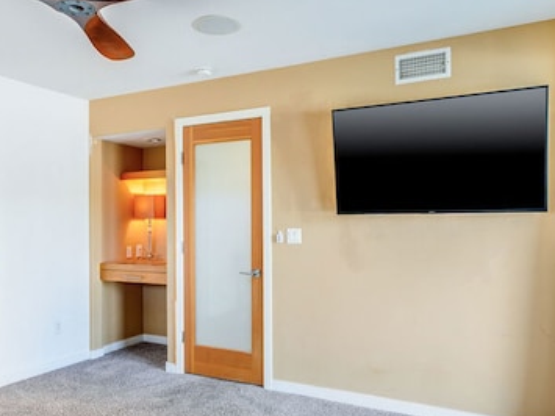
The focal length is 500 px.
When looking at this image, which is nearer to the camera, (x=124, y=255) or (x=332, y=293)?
(x=332, y=293)

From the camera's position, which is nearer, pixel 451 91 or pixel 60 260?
pixel 451 91

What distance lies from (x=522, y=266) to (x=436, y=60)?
1.43 m

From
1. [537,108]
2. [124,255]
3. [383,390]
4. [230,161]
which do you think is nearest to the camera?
[537,108]

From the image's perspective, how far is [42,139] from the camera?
4315 mm

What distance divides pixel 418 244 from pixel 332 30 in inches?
59.3

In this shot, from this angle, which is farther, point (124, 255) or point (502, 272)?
point (124, 255)

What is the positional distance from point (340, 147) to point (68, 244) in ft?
9.01

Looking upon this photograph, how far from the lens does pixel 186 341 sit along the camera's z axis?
424 centimetres

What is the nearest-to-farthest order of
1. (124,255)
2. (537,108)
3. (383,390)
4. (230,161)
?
1. (537,108)
2. (383,390)
3. (230,161)
4. (124,255)

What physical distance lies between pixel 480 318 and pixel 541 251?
548mm

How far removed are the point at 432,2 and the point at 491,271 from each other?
5.42 feet

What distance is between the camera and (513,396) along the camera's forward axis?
316cm

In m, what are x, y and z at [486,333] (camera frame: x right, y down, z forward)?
(1.32, 0.81, 3.23)

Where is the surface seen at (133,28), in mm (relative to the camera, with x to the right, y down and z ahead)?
(-892, -1095, 3042)

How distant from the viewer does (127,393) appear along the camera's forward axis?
3.71 metres

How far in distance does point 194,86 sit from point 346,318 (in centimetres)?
228

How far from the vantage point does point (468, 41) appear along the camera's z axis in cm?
334

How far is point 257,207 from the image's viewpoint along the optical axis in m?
3.97

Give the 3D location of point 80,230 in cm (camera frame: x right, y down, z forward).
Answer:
(-193, 22, 470)

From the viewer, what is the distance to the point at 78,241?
15.3 ft

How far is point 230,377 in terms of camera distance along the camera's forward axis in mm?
4033

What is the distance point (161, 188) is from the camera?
17.5 feet
